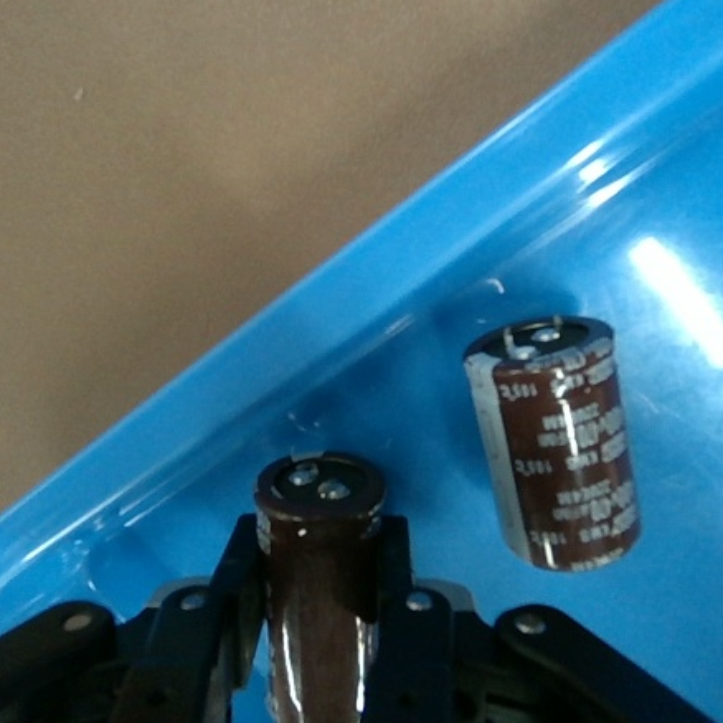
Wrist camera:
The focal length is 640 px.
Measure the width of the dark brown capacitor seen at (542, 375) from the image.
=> ~1.1 inches
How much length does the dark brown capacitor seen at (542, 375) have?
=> ~2.0 inches
